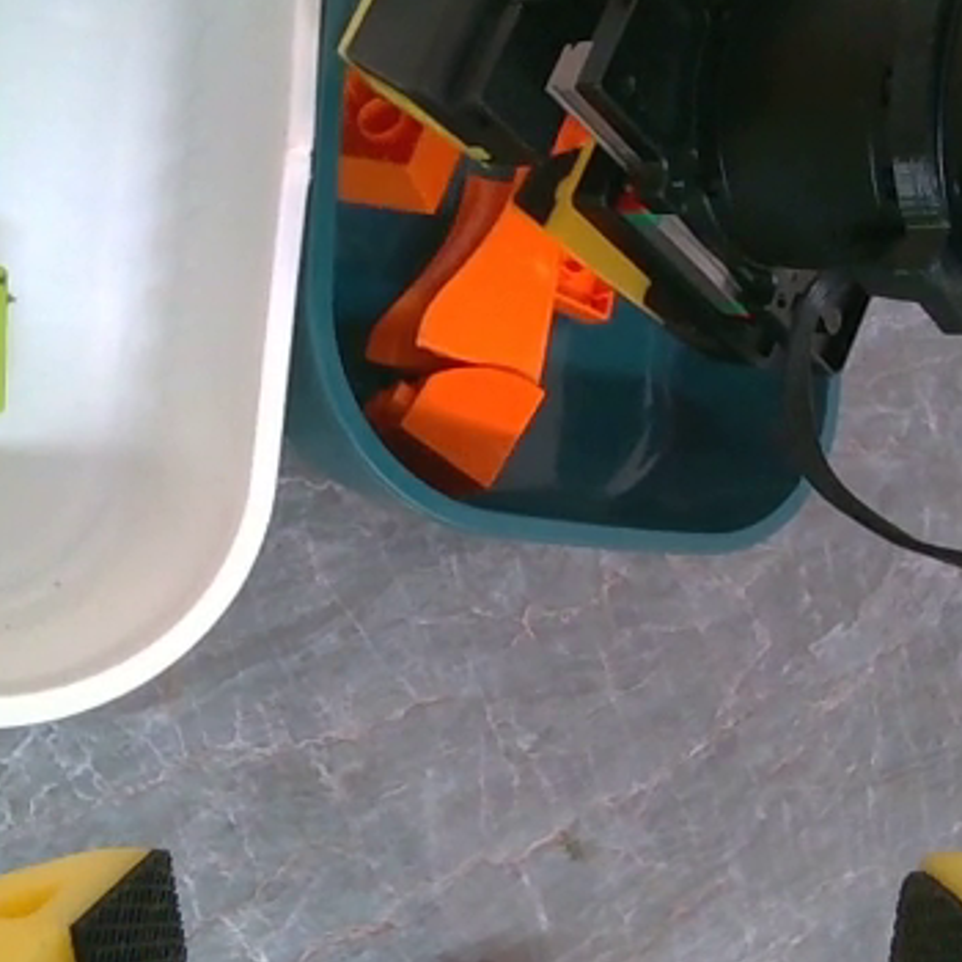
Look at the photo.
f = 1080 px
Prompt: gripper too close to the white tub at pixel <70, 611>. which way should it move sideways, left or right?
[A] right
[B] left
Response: [A] right

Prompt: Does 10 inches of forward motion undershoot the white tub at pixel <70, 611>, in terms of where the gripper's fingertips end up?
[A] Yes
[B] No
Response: [B] No

